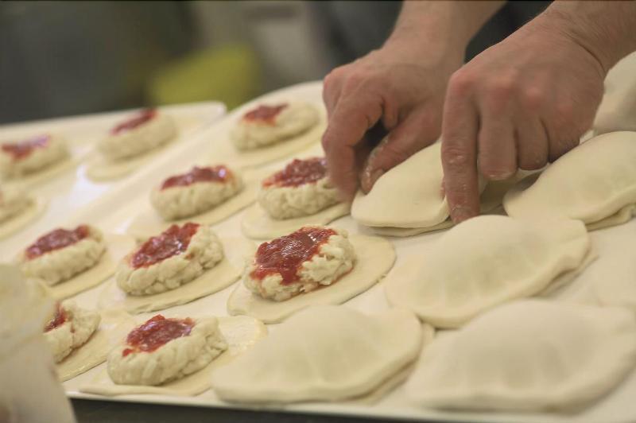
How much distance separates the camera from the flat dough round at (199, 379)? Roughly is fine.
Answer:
Roughly 27 inches.
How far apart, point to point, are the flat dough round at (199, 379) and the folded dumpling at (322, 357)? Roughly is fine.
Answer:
4 inches or so.
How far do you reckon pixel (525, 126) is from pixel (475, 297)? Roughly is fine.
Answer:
Close to 4 inches.
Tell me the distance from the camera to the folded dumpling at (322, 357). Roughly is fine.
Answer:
Close to 25 inches.
